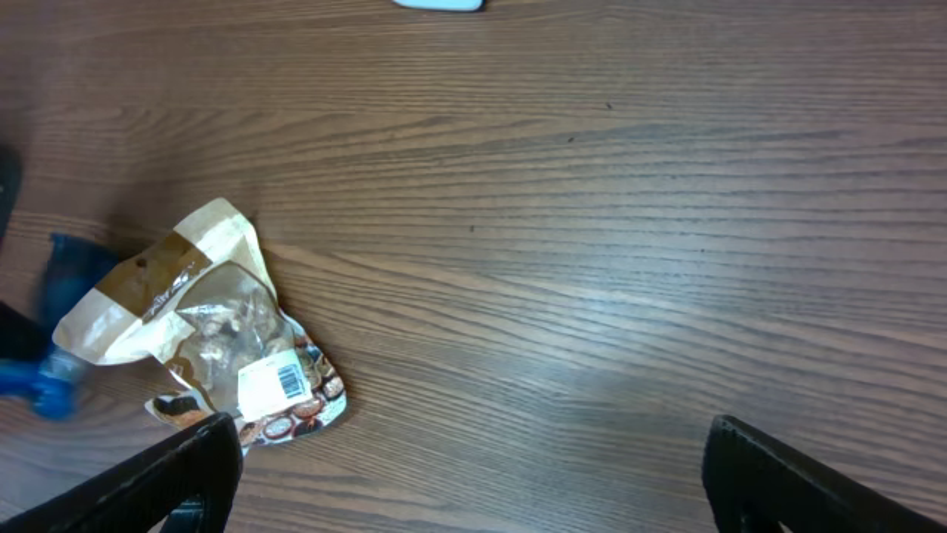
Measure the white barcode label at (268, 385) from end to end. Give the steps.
True size ≈ 5.0 cm
Endpoints: (238, 398), (303, 372)
Size in the image = √((303 − 238)² + (398 − 372)²) = 70 px
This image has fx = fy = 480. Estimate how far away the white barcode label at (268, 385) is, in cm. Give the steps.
Depth = focal length × true size / size in the image = 480 × 5.0 / 70 = 34.3 cm
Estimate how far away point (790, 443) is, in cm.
27.9
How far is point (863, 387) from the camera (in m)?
0.273
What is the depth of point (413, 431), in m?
0.351
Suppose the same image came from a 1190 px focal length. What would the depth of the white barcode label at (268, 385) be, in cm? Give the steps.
Depth = focal length × true size / size in the image = 1190 × 5.0 / 70 = 85.0 cm
